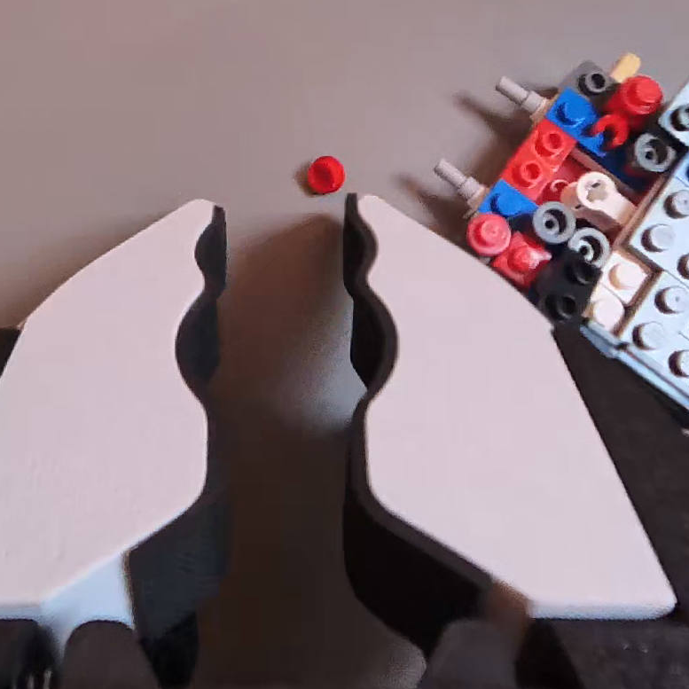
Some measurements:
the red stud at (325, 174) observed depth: 5.7in.
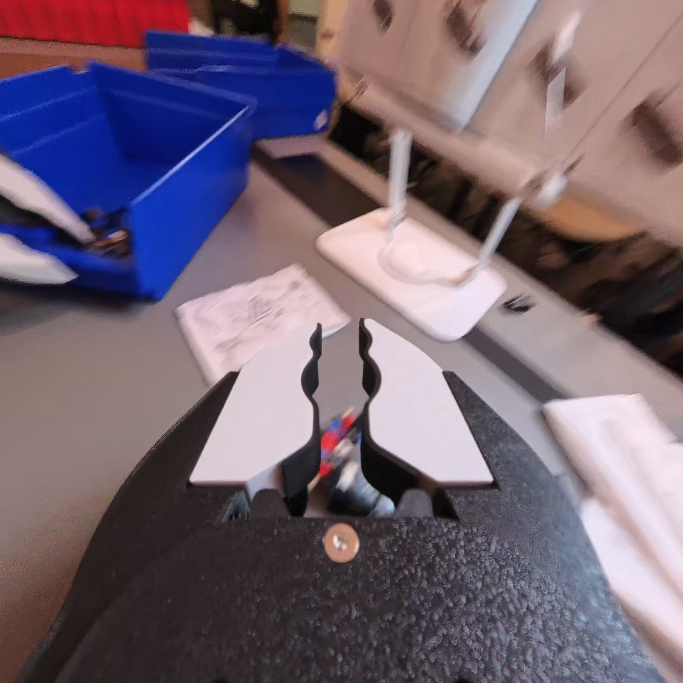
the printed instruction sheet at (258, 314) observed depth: 11.2in.
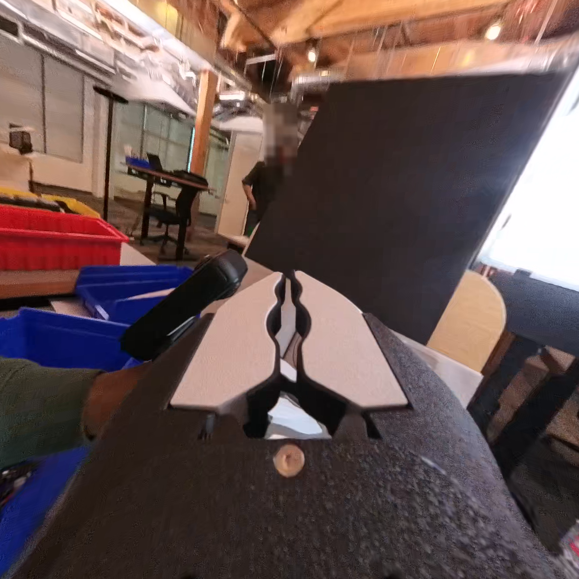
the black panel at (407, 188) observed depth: 11.6in.
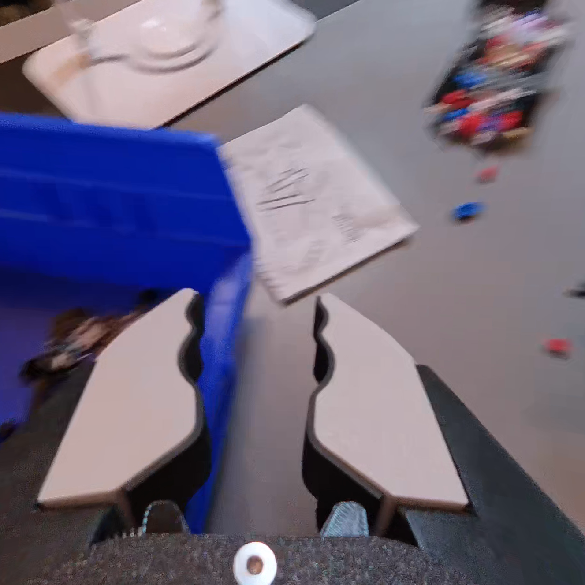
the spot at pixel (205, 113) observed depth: 11.8in.
